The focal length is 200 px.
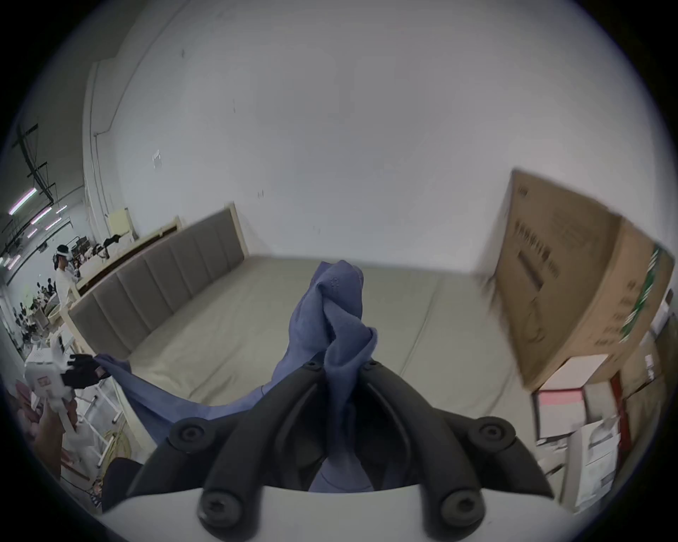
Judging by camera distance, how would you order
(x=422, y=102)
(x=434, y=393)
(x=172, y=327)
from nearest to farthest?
(x=434, y=393) → (x=422, y=102) → (x=172, y=327)

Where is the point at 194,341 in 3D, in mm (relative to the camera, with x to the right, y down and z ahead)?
(-587, 283, 646)

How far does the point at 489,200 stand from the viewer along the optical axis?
65.4 cm

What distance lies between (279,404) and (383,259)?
96.2cm

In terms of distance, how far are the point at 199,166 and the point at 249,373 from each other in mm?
1428

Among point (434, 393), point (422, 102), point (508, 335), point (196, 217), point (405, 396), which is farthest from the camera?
point (196, 217)

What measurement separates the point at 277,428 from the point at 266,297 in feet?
2.869

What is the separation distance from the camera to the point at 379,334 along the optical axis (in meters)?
0.616

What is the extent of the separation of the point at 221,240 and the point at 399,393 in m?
1.290

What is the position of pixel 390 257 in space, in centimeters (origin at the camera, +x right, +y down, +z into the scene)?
(25.1, -7.0, 96.4)

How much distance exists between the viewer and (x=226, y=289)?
0.963 meters

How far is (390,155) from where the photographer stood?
28.47 inches

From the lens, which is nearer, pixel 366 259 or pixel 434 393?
pixel 434 393

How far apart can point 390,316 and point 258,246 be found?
98.6cm

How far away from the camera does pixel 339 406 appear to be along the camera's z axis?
0.275 ft

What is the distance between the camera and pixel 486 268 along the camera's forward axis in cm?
79.7

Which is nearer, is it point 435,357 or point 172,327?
point 435,357

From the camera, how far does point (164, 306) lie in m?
0.763

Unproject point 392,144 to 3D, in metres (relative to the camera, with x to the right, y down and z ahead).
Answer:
(0.217, -0.515, 0.695)

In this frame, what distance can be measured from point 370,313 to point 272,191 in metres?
0.821

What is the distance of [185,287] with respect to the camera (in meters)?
0.880

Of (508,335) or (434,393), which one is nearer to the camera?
(434,393)

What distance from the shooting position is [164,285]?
76.1cm
